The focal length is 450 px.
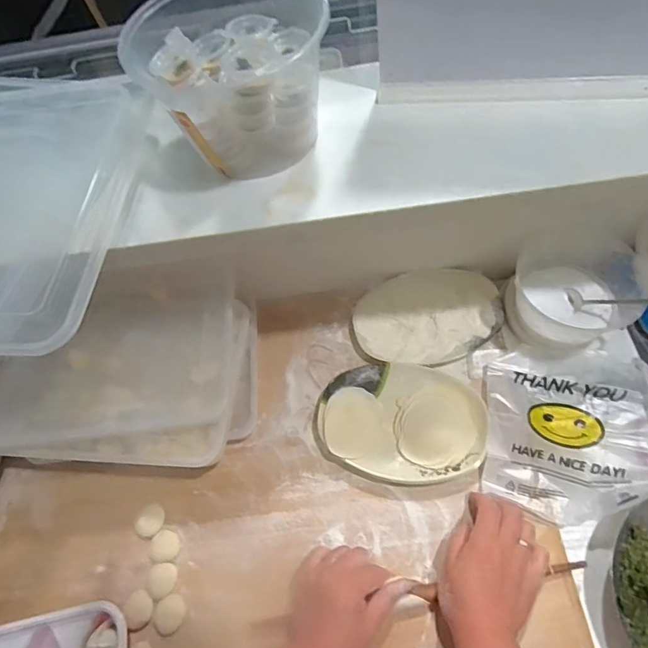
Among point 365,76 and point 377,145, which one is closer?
point 377,145

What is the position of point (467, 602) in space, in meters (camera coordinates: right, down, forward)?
(0.133, 0.257, 0.409)

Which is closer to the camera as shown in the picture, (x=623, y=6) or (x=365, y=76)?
(x=623, y=6)

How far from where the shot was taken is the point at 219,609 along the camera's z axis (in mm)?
491

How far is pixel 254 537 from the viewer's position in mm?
519

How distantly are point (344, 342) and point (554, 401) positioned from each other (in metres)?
0.28

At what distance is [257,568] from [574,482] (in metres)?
0.37

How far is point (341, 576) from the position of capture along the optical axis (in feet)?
1.41

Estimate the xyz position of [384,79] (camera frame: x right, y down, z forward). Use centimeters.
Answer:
(6.1, -24.4, 45.1)

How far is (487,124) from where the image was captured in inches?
16.29

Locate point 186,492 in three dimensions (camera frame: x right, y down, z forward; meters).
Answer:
(-0.167, 0.206, 0.561)

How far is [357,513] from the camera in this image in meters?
0.52

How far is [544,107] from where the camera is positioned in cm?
41.4

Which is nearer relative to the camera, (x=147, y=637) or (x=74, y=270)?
(x=74, y=270)

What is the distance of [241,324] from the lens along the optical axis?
57.4 cm

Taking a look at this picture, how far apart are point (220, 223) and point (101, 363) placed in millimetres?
274

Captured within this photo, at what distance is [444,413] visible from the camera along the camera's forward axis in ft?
1.75

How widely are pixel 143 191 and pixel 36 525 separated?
1.389 feet

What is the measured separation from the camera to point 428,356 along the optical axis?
0.58 metres

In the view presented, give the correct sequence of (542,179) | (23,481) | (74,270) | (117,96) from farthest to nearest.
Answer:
1. (23,481)
2. (117,96)
3. (542,179)
4. (74,270)

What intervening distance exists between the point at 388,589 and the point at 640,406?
1.207ft

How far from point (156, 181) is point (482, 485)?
18.50 inches

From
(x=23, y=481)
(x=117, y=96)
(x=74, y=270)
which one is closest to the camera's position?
(x=74, y=270)
